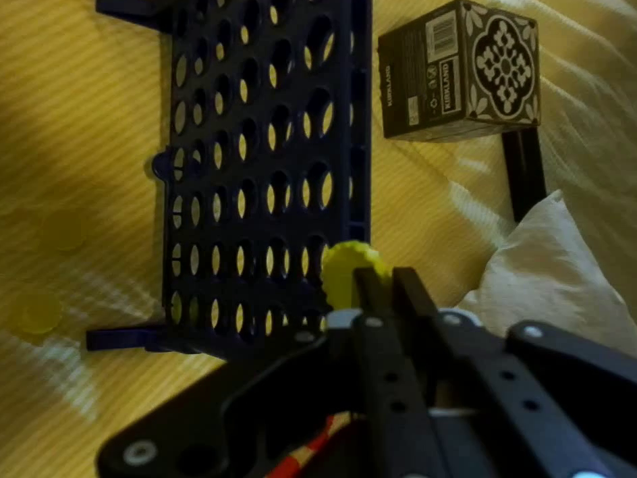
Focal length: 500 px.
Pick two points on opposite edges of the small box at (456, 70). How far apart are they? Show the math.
True size: about 17.2 cm
Edges: (380, 75), (539, 65)
Apparent size = sqrt((539 - 380)^2 + (75 - 65)^2) = 159 px
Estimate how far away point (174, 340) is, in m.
0.36
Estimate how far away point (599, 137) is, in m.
0.83
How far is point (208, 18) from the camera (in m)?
0.33
